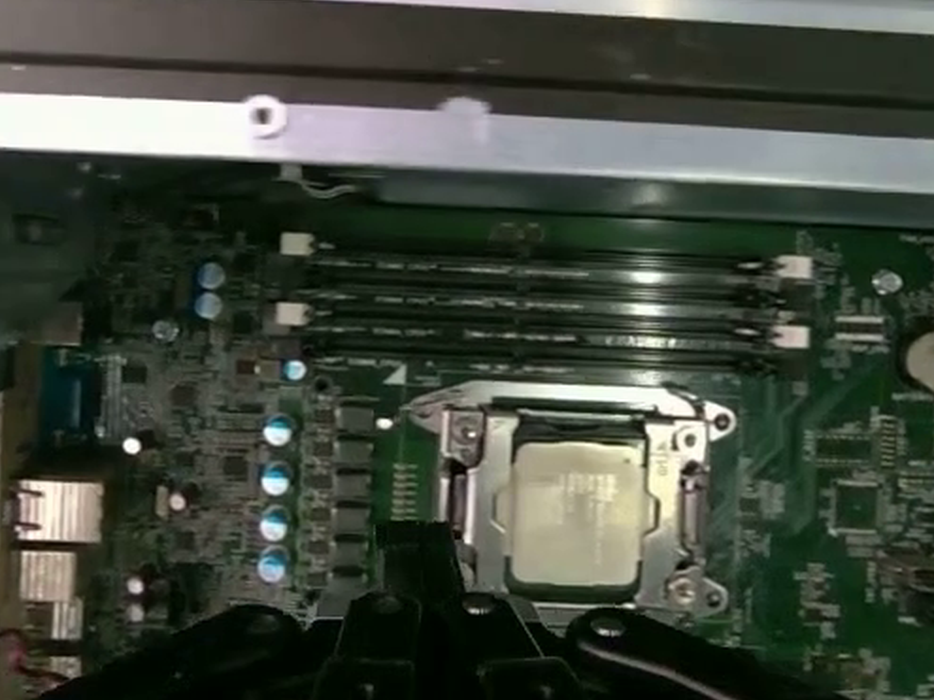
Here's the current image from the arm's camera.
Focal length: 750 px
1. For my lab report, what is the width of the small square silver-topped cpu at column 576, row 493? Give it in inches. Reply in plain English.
Width-wise, the small square silver-topped cpu at column 576, row 493 comes in at 1.7 in.
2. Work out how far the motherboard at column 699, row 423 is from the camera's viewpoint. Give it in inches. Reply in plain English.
The motherboard at column 699, row 423 appears at a camera distance of 9.1 in.
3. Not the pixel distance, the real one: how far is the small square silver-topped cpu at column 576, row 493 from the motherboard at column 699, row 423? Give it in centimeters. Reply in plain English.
In the real scene, the small square silver-topped cpu at column 576, row 493 and the motherboard at column 699, row 423 are separated by 4.4 cm, point to point.
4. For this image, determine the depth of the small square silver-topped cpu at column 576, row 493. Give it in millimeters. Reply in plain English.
From where the picture was taken, the small square silver-topped cpu at column 576, row 493 is about 226 mm away.
